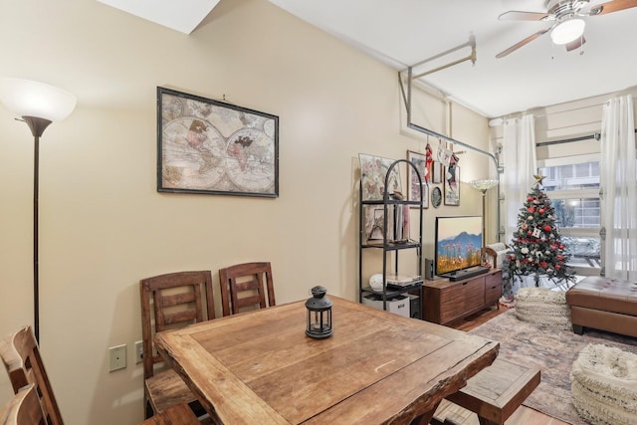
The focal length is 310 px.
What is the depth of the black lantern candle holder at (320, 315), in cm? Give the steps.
Edges: (318, 285), (319, 339)
Actual size: about 23.3 cm
Size in the image = sqrt((319 - 318)^2 + (339 - 285)^2) = 54 px
Distance = focal length * actual size / size in the image = 310 * 23.3 / 54 = 133.8 cm
